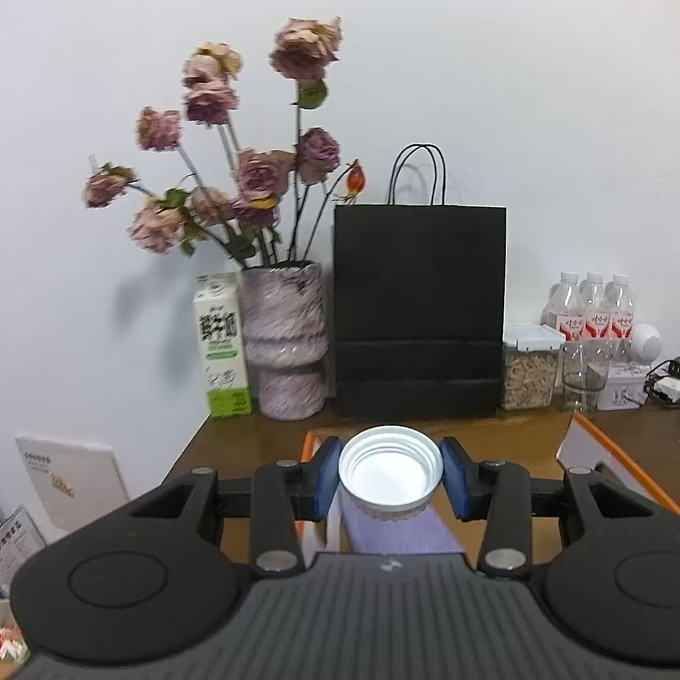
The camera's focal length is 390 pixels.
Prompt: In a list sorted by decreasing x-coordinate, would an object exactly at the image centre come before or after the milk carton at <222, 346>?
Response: before

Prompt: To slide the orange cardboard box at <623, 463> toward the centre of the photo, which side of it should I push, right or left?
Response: right

